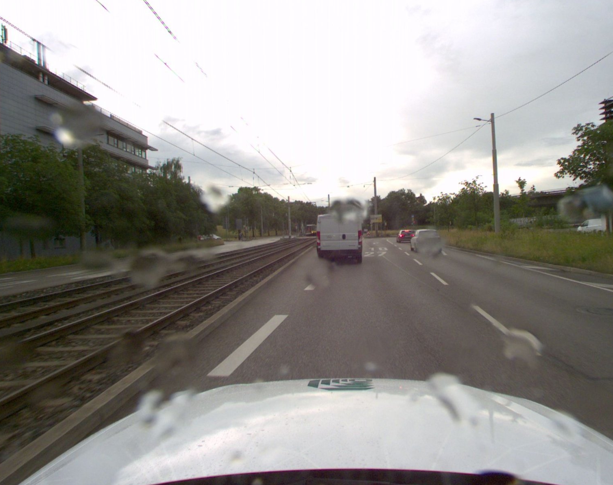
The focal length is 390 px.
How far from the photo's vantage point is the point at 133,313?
811 cm

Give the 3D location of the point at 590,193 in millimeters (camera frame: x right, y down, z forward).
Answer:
(15012, -2542, 19663)

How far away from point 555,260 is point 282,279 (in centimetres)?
1002

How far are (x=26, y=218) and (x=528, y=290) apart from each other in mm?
32143

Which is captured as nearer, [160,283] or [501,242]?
[160,283]

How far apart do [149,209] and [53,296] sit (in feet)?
123

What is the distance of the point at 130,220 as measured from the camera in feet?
136

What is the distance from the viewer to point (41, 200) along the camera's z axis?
29059 millimetres

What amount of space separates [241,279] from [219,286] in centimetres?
100

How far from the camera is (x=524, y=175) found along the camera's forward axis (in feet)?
93.8

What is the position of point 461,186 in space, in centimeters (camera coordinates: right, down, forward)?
(1647, -588, 4048)

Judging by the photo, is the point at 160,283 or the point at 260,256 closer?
the point at 160,283

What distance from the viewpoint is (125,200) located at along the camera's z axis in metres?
39.7

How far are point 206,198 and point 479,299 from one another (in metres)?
61.4

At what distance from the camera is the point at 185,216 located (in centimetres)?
5125

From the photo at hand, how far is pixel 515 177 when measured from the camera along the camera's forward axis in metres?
28.7

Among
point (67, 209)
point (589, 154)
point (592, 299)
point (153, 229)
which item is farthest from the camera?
point (153, 229)

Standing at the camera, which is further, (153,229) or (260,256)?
(153,229)

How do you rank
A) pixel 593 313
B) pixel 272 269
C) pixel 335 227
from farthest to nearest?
pixel 335 227 → pixel 272 269 → pixel 593 313

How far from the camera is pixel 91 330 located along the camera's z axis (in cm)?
689

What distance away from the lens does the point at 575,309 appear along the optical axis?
653cm

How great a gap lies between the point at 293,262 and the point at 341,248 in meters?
2.18

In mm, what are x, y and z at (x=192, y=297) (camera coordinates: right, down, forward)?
(-2696, 1276, 9742)
